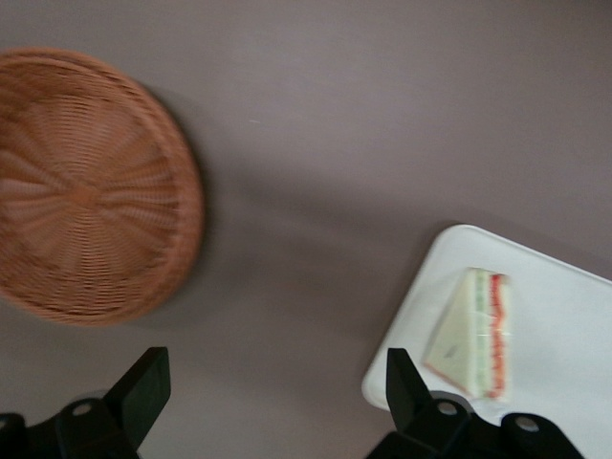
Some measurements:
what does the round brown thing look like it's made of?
woven wicker or rattan
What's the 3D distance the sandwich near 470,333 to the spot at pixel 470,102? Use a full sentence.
From the sandwich near 470,333 to the spot at pixel 470,102 it is 24.8 cm.
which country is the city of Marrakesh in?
Morocco
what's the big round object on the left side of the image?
It's a round woven basket.
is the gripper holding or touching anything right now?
no, nothing
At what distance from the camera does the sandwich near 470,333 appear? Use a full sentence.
The z-distance from the camera to the sandwich near 470,333 is 40.2 cm.
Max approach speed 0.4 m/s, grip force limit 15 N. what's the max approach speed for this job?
The max approach speed is 0.4 m/s.
